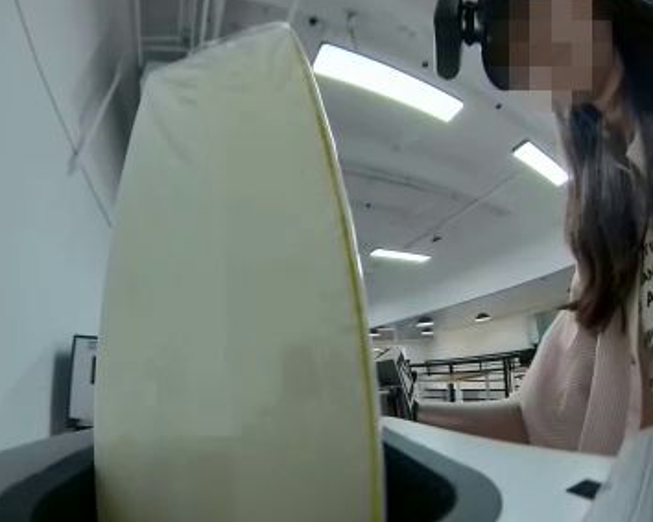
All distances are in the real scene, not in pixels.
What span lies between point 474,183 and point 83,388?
15.736 feet

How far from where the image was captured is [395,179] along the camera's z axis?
372.2 cm

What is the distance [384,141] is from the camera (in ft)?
10.052

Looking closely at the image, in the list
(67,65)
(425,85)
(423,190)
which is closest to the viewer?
(67,65)

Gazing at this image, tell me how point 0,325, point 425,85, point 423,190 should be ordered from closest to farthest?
point 0,325 → point 425,85 → point 423,190

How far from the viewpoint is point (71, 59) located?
755 mm

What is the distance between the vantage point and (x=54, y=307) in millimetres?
869

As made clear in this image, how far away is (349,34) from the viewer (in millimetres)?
1835

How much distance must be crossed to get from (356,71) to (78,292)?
210.5 cm

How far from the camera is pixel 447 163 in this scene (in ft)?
11.544

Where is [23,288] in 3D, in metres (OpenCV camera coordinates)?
(-1.091, 0.078, 0.636)

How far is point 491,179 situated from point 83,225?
4.711 m

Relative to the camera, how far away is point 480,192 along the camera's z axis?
4186 mm

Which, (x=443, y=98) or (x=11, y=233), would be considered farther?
(x=443, y=98)

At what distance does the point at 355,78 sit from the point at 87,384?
2257 mm

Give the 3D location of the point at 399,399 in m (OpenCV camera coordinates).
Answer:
(0.087, 0.152, 0.295)

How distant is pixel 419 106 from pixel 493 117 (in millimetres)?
1569

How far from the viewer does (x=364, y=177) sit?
3599 millimetres

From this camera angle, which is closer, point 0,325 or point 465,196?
point 0,325

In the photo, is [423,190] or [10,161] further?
[423,190]

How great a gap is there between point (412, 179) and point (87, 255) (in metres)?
3.728

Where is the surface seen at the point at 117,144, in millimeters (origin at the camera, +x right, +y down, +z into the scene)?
(-1499, -921, 1629)

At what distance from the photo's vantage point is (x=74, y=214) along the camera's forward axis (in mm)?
1051
